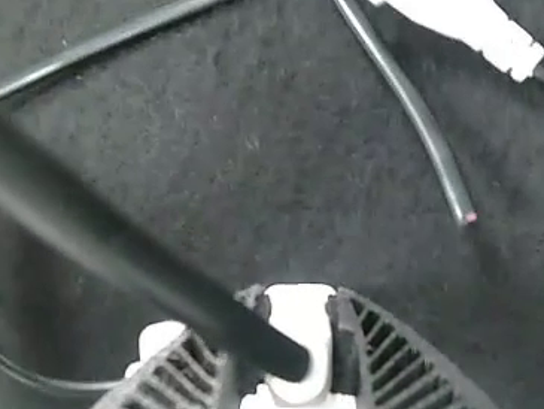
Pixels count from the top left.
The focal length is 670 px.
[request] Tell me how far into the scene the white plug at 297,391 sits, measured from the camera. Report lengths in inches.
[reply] About 4.6 inches from the camera.
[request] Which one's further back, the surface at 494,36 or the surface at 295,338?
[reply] That's the surface at 494,36.
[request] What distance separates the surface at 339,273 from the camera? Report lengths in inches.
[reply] Around 6.2 inches.
